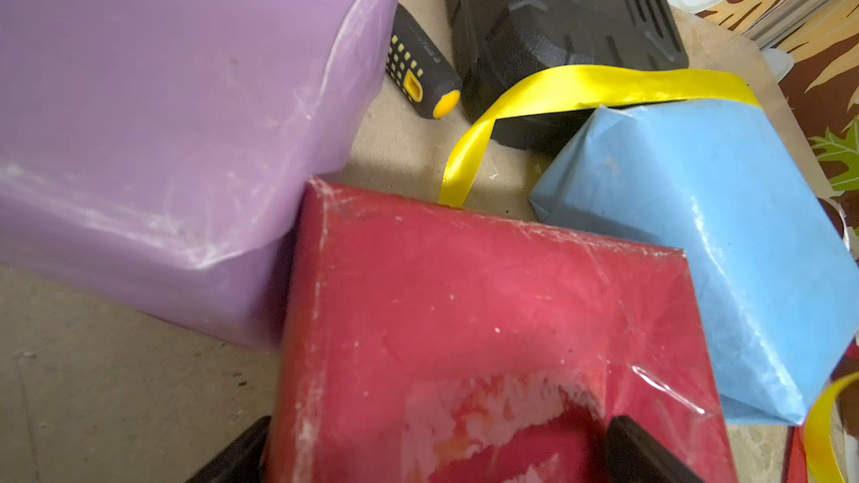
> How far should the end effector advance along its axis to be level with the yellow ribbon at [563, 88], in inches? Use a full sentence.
The yellow ribbon at [563, 88] lies ahead of the gripper tips, along the gripper axis, by 3.8 inches.
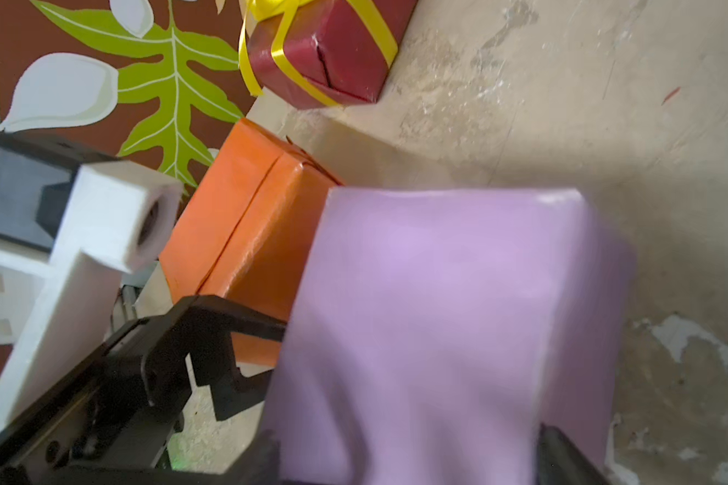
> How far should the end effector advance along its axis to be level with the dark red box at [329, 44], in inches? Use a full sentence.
The dark red box at [329, 44] lies ahead of the gripper tips, along the gripper axis, by 10.2 inches.
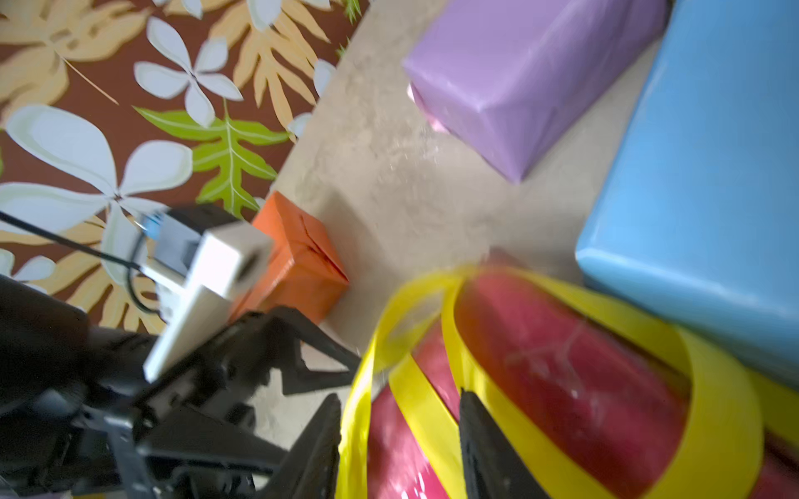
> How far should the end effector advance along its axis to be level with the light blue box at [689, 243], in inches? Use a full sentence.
The light blue box at [689, 243] lies ahead of the gripper tips, along the gripper axis, by 1.1 inches.
